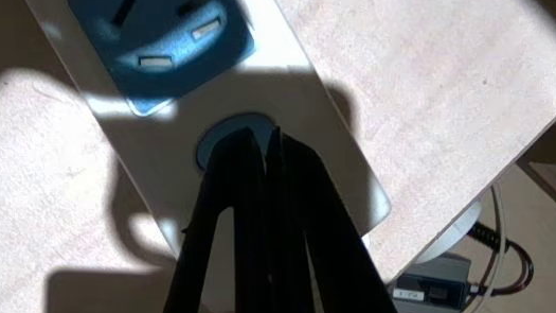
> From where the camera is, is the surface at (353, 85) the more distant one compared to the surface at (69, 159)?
yep
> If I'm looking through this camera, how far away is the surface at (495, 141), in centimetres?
25.2 cm
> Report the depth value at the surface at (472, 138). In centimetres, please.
25.0 cm
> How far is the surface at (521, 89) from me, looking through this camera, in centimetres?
25.4 cm
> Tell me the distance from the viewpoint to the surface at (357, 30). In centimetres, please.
24.0 cm
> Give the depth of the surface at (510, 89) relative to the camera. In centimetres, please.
25.3 cm
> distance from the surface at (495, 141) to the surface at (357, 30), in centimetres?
6.4 cm
